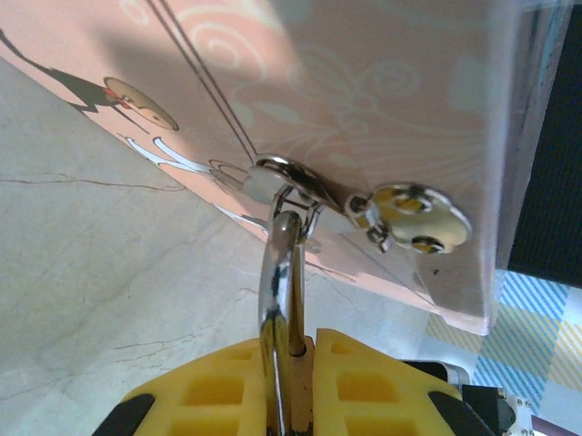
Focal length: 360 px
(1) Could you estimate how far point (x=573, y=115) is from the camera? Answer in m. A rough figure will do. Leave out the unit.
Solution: 0.38
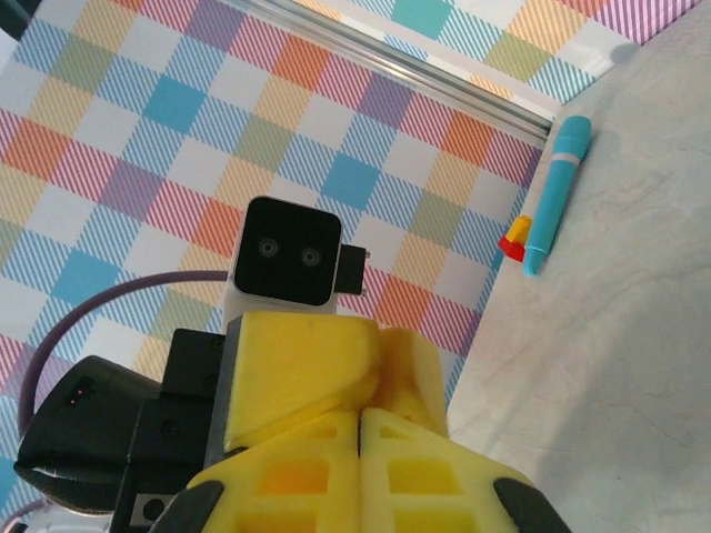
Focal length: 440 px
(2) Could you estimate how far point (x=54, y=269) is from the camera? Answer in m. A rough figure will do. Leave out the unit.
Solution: 0.73
